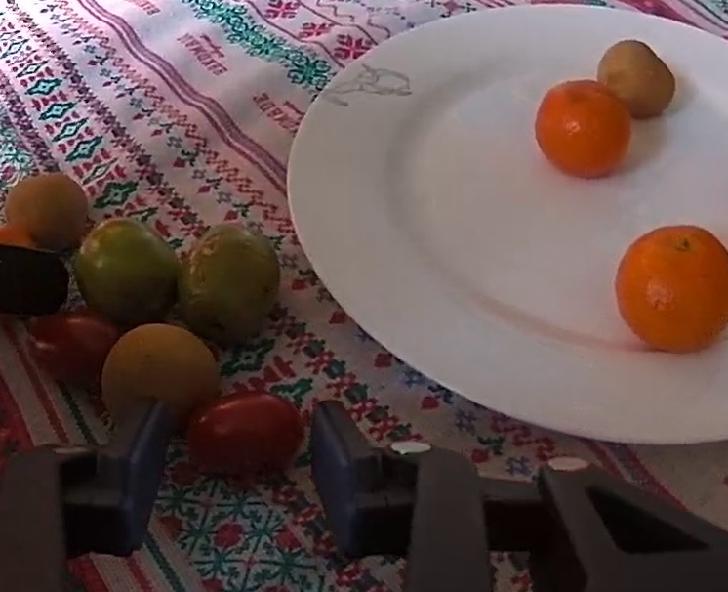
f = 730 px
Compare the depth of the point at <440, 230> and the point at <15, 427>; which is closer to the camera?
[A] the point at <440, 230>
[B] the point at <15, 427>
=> B
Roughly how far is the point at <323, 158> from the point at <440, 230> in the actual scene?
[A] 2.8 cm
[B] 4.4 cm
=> B
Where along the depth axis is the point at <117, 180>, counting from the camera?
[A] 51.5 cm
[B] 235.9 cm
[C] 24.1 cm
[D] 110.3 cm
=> C
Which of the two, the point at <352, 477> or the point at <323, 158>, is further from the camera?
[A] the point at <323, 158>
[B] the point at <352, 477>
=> A
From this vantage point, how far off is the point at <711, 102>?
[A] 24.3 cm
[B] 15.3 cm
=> A
